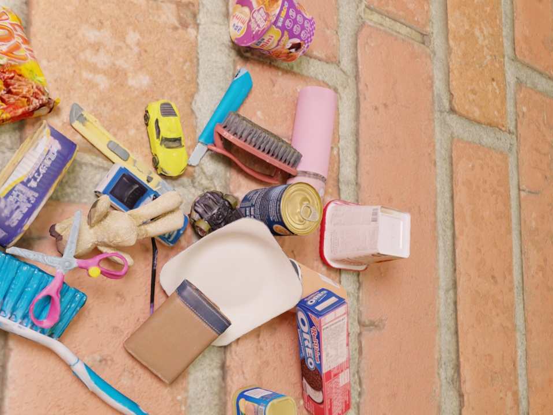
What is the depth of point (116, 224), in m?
0.60
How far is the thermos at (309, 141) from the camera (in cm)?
86.4
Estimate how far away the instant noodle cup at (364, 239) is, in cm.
87.3
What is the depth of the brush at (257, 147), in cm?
78.5
